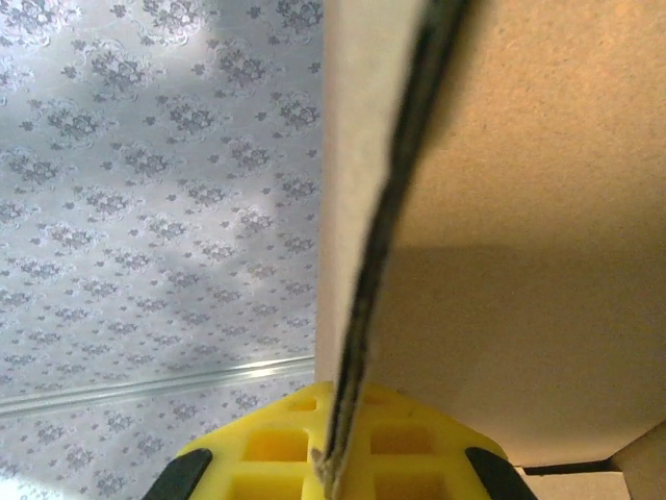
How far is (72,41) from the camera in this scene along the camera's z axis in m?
0.401

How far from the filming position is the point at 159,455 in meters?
0.795

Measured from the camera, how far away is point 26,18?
381 mm

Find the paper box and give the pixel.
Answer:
[520, 188]

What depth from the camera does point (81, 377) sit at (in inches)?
32.73

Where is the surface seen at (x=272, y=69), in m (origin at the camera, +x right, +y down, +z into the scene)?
(-0.071, -0.206, 0.460)

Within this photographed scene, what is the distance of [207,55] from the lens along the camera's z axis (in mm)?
435

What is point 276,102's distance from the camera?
489 mm

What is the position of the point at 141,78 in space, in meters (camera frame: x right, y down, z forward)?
(-0.211, -0.187, 0.439)

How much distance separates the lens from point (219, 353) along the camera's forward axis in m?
0.868

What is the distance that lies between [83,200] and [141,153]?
11.1 centimetres

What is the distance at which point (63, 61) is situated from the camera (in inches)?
16.25

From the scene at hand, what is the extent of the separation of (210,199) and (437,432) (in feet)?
1.803

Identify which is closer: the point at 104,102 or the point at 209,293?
the point at 104,102

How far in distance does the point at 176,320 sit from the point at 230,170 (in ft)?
1.165

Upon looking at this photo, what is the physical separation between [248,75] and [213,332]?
0.524 metres

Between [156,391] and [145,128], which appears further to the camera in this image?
[156,391]

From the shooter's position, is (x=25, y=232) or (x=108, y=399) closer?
(x=25, y=232)
